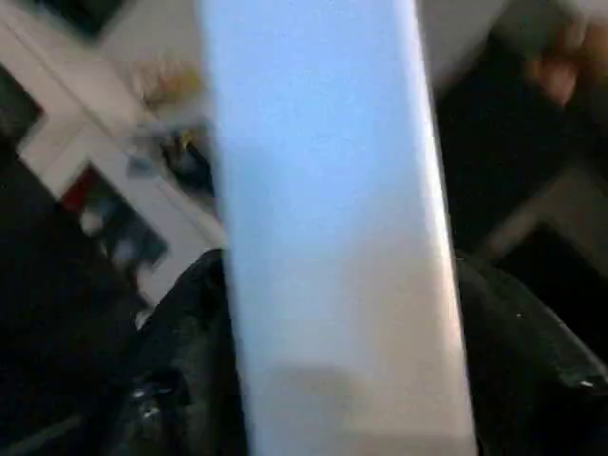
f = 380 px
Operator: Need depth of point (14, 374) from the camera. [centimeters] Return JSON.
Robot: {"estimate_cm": 42.2}
